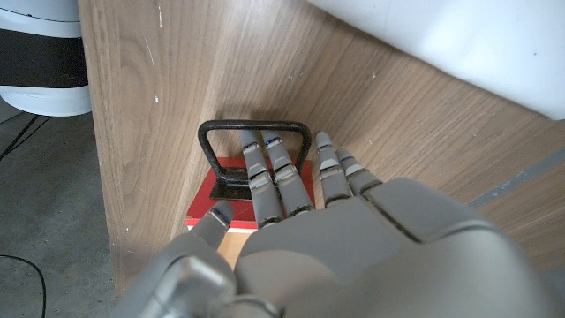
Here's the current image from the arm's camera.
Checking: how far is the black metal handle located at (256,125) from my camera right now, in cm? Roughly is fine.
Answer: 15 cm
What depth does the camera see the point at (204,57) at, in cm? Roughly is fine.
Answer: 17 cm
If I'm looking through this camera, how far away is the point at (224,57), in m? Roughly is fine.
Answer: 0.17 m
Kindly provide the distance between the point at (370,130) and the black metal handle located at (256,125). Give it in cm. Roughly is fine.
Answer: 12 cm
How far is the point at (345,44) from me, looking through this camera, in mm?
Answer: 158 mm
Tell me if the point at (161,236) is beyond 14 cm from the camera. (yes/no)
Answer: yes
